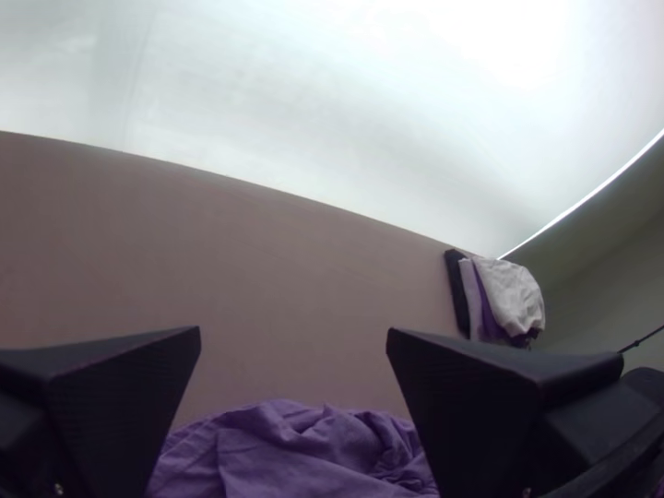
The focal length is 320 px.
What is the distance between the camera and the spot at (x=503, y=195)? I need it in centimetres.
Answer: 79.7 centimetres.
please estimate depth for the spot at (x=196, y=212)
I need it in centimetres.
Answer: 36.2 centimetres.
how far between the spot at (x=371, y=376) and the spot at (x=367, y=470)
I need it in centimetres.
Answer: 13.0 centimetres.
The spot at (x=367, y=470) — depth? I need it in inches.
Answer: 11.3 inches.
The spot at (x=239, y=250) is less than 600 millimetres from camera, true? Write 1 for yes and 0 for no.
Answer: 1
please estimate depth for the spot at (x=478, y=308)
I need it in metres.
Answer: 0.562 metres.
